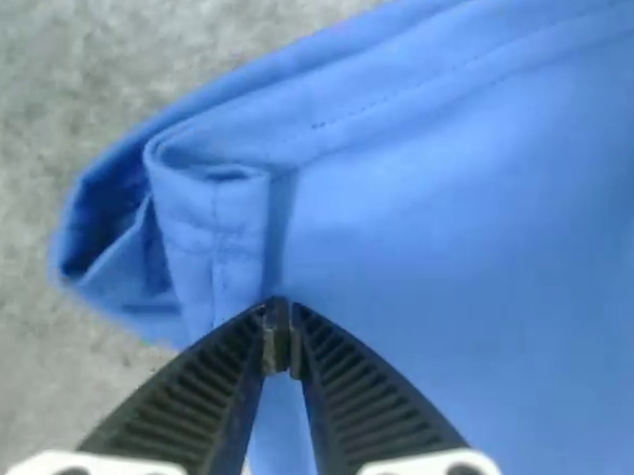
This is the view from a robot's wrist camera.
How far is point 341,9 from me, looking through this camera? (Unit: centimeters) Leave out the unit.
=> 11.8
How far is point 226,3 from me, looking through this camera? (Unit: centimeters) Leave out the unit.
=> 11.8
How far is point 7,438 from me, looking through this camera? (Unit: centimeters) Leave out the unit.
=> 17.9
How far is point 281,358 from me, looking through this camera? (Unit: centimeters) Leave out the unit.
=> 12.2
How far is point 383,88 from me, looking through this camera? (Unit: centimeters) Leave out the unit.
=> 11.9
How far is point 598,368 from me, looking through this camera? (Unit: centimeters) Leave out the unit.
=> 15.9
